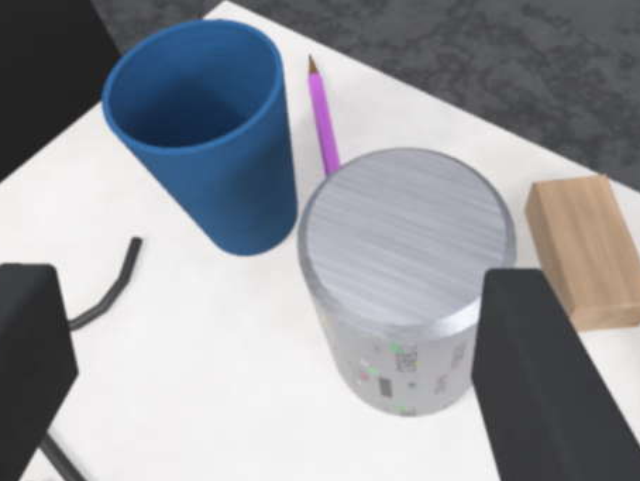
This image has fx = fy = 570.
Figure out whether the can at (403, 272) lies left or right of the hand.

The can at (403, 272)? right.

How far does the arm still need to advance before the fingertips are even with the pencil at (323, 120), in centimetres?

25.9 cm or so.

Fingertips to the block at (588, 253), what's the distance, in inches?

The fingertips are 8.3 in from the block at (588, 253).

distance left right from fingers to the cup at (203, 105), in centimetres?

For the cup at (203, 105): 5.9 cm to the left.

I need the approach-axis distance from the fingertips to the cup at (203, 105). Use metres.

Roughly 0.207 m.

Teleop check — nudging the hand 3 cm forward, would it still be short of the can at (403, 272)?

yes

